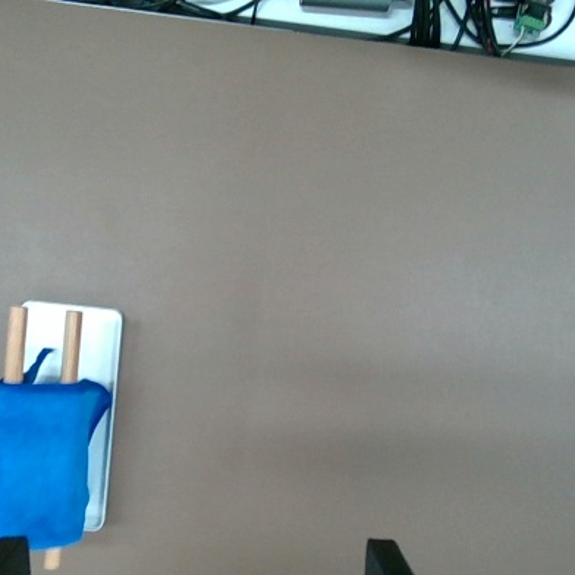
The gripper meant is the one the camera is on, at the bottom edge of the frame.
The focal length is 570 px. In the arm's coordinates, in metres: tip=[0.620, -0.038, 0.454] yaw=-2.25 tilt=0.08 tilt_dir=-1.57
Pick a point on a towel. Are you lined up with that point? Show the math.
Towel: at (40, 462)
Where the gripper would land: (199, 399)
Offset right in the image ~ -0.139 m
Offset up in the image ~ -0.039 m
Image right, in the arm's axes = (cos(yaw), sin(yaw)) = (cos(-2.25), sin(-2.25)) = (-0.628, -0.778)
Image up, in the arm's axes = (-sin(yaw), cos(yaw)) = (0.778, -0.628)
Move = offset right * image right + offset up * image up = -0.139 * (-0.628, -0.778) + (-0.039) * (0.778, -0.628) = (0.057, 0.133) m
Goal = tip + move = (0.620, -0.038) + (0.057, 0.133) = (0.677, 0.095) m
Distance to move = sqrt(0.057**2 + 0.133**2) = 0.145 m
Lined up (within 0.02 m)? 0.145 >= 0.02, so no
